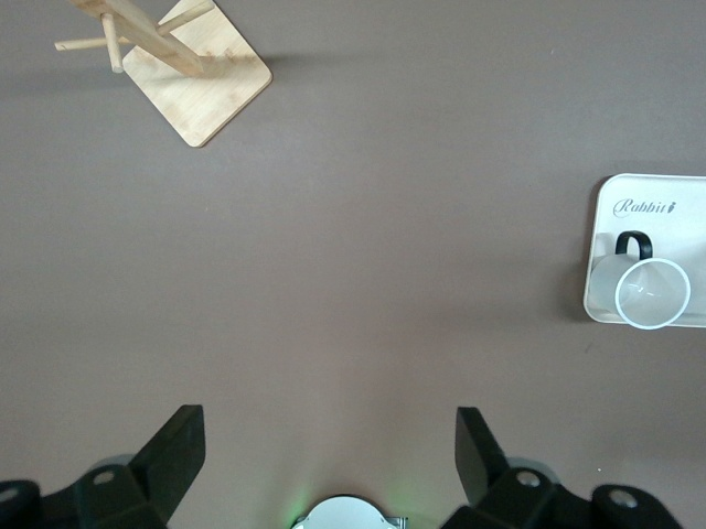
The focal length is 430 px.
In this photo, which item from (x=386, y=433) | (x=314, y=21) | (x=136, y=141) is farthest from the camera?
(x=386, y=433)

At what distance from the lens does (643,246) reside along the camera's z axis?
560mm

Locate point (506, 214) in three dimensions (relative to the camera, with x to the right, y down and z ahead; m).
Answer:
(0.222, -0.081, 0.629)

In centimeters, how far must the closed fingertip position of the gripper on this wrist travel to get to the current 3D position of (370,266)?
49.2

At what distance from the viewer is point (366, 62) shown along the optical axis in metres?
0.602

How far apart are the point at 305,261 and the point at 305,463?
1.121 feet

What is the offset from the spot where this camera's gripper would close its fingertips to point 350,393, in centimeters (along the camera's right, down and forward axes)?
(0.0, 13.8, 52.3)

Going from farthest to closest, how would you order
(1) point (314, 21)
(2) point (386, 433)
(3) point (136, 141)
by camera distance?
(2) point (386, 433)
(3) point (136, 141)
(1) point (314, 21)

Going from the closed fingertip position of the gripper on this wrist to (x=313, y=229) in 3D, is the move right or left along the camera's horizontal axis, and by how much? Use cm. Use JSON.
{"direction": "left", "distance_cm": 5.4}

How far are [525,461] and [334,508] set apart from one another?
0.322 metres

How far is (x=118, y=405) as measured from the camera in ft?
2.322

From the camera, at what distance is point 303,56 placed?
604 millimetres

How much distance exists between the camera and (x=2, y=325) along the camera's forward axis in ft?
2.269

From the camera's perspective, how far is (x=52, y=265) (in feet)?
2.200

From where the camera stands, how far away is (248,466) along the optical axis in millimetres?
717

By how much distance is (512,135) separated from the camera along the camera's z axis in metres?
0.610

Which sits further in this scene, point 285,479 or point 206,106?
point 285,479

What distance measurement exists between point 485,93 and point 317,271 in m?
0.355

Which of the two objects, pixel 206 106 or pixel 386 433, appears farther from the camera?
pixel 386 433

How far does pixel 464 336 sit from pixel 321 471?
1.082 feet

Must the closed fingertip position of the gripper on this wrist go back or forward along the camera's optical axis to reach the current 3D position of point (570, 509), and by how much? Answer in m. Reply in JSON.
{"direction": "back", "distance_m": 0.064}

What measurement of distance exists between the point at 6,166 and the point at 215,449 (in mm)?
551

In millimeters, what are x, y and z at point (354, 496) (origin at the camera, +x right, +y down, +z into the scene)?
(-3, 383, 717)

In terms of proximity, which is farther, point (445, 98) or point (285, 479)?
point (285, 479)

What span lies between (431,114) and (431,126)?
17mm

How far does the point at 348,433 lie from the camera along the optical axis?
0.699 metres

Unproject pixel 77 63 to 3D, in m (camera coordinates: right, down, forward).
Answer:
(-0.406, -0.300, 0.617)
